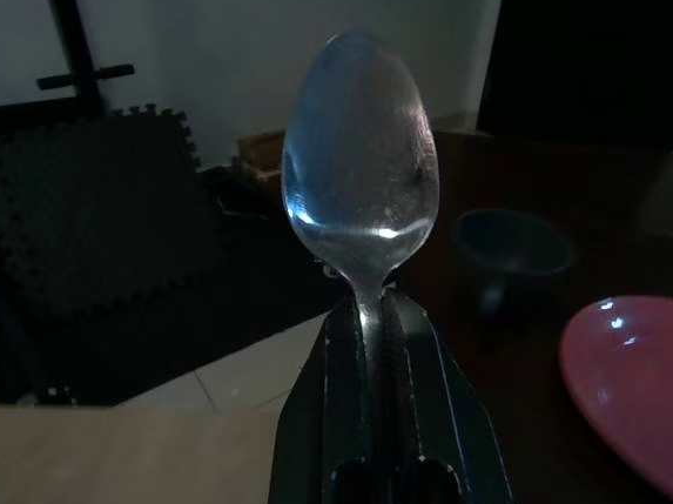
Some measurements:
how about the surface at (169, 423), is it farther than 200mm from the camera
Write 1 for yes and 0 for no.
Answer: 1
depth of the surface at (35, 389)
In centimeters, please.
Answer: About 91.3cm.
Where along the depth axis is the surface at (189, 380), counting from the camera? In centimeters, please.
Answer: It's 105.7cm away.
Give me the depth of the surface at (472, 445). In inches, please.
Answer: The surface at (472, 445) sits about 2.6in away.
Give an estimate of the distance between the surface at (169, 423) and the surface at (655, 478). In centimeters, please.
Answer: Roughly 30.5cm.
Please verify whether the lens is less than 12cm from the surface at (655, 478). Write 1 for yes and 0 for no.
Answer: 0
